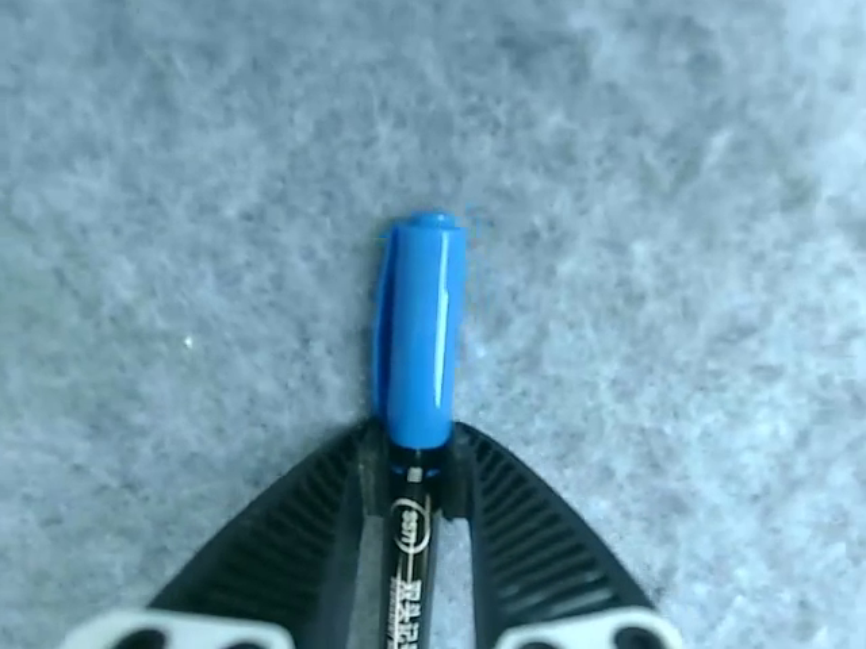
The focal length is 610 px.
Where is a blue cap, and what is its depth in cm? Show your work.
Location: (420, 300)
Edge pixels: (406, 446), (427, 213)
Size in pixels = sqrt((427 - 406)**2 + (446 - 213)**2) = 234 px
Real size ~ 4.6 cm
Depth = focal length * real size / size in pixels = 610 * 4.6 / 234 = 12.0 cm
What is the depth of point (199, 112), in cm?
11.5
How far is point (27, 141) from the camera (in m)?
0.115
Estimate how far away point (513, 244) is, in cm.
12.5
